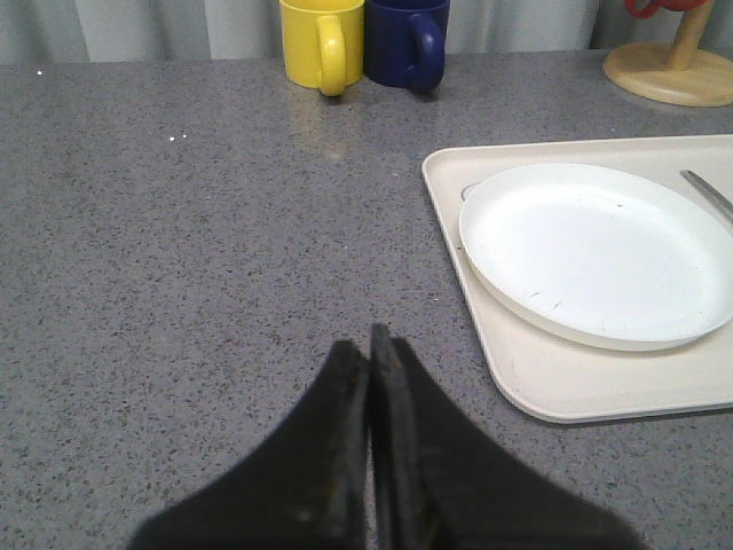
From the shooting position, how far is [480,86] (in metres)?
0.61

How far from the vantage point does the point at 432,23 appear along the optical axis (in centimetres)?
54.5

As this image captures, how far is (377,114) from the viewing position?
22.02 inches

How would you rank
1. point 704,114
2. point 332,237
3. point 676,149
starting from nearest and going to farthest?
point 332,237
point 676,149
point 704,114

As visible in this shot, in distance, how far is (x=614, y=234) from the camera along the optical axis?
1.352 ft

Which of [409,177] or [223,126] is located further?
[223,126]

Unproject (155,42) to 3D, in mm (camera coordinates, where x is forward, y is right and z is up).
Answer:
(656, -246, 239)

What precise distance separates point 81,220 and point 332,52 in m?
0.27

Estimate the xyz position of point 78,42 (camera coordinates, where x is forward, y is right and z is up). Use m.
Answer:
(0.647, -0.330, 0.236)

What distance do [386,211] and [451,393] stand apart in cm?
17.1

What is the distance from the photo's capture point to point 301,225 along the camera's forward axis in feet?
1.38

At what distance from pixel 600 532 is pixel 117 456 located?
27.5 centimetres

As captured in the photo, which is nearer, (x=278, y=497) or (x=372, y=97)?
(x=278, y=497)

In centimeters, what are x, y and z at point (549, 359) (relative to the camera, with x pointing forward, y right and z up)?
(32.6, 10.5, -6.3)

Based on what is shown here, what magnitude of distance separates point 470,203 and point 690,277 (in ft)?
0.50

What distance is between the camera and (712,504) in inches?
10.39

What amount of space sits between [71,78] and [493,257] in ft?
1.63

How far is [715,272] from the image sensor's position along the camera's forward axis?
376 millimetres

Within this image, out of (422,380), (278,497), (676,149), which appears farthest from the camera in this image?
(676,149)

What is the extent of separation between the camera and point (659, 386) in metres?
0.31

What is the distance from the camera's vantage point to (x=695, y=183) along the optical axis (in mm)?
466

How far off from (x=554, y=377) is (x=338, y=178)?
0.24m
